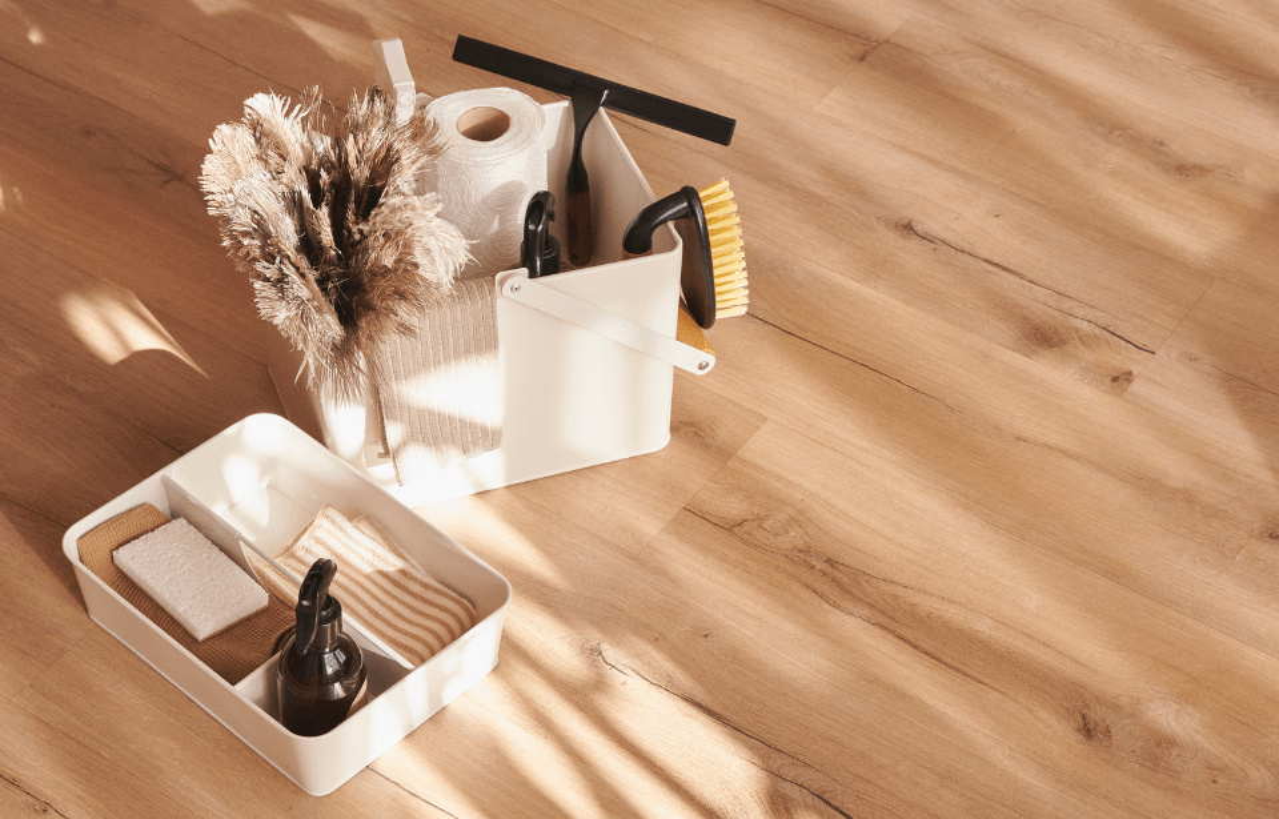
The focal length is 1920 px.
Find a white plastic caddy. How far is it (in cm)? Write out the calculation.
Position in the image: (544, 341)
Edges: (388, 489), (668, 225)
Span in pixels = sqrt((668 - 388)^2 + (489 - 225)^2) = 385 px
Actual span: about 32.2 cm
Depth = focal length * actual span / span in pixels = 1920 * 32.2 / 385 = 160.6 cm
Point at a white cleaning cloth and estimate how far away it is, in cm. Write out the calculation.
Position in the image: (444, 382)
Edges: (412, 481), (473, 278)
Span in pixels = sqrt((473 - 412)^2 + (481 - 278)^2) = 212 px
Actual span: about 17.0 cm
Depth = focal length * actual span / span in pixels = 1920 * 17.0 / 212 = 154.0 cm
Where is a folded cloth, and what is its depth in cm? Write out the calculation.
Position in the image: (373, 585)
Edges: (296, 540), (461, 633)
Span in pixels = sqrt((461 - 296)^2 + (633 - 540)^2) = 189 px
Actual span: about 15.4 cm
Depth = focal length * actual span / span in pixels = 1920 * 15.4 / 189 = 156.4 cm
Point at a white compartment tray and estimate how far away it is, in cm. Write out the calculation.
Position in the image: (271, 514)
Edges: (155, 474), (434, 710)
Span in pixels = sqrt((434 - 155)^2 + (710 - 474)^2) = 365 px
Actual span: about 29.3 cm
Depth = focal length * actual span / span in pixels = 1920 * 29.3 / 365 = 154.1 cm
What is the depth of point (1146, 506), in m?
1.719
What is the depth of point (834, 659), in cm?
158.5
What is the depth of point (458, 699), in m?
1.537
